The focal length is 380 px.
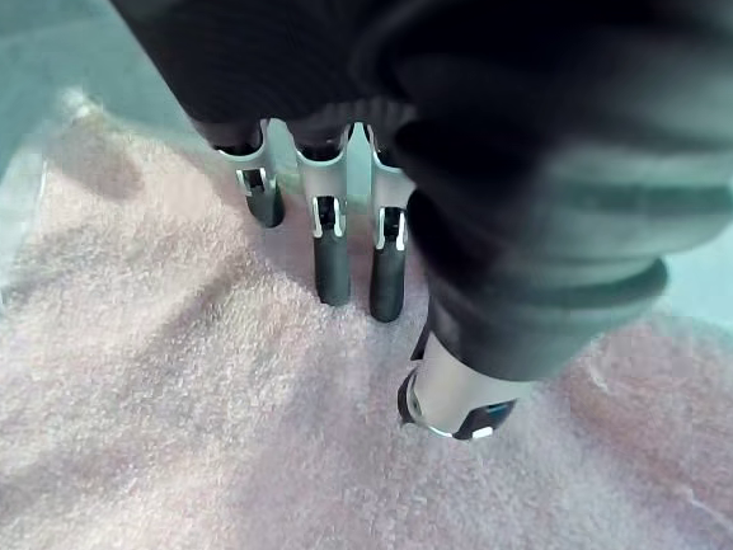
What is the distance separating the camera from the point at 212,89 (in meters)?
0.080

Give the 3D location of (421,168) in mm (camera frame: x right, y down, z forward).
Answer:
(9, -17, 62)

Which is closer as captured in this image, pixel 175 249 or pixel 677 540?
pixel 677 540

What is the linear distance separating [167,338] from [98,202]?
7.4 cm

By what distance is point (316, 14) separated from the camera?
0.196 feet

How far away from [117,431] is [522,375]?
0.480 ft

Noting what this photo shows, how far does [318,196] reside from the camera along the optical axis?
13.9 centimetres

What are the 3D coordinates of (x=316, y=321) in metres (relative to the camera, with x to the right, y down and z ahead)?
(-0.020, 0.020, 0.158)

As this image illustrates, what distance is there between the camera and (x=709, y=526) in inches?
4.35

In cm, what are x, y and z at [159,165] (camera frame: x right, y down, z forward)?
(-9.4, -5.0, 18.1)

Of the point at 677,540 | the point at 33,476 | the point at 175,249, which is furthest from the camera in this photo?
the point at 175,249

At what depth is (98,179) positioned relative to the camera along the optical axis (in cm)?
18.1

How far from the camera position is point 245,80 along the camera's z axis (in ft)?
0.254

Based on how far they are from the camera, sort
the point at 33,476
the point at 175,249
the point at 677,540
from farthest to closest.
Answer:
the point at 175,249, the point at 33,476, the point at 677,540

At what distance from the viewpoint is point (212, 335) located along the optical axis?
0.158 metres

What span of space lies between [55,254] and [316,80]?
161 mm

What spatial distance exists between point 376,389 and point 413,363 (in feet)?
0.057

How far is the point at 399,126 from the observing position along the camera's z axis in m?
0.070

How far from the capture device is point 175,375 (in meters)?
0.151

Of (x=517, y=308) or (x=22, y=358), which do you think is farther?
(x=22, y=358)

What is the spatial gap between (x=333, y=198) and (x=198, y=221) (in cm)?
7.5

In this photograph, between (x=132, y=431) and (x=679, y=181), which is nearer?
(x=679, y=181)

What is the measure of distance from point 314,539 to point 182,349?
0.086 m
